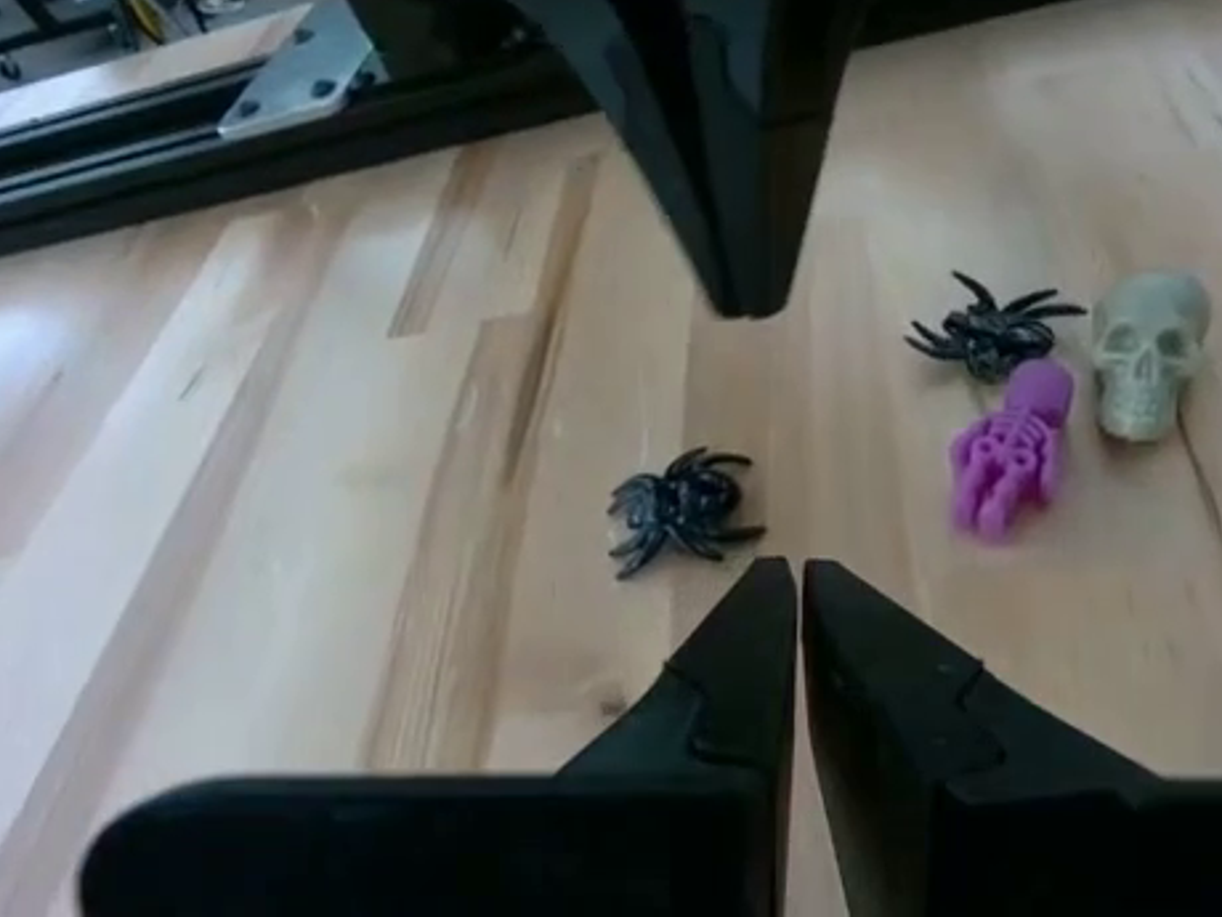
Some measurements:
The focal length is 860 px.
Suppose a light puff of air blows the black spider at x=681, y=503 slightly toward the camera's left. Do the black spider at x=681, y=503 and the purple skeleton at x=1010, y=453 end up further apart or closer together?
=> Further apart.
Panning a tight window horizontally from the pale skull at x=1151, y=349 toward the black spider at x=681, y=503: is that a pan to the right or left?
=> Left.
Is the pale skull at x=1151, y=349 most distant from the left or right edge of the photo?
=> Left.
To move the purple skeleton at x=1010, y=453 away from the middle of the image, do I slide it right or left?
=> Right.
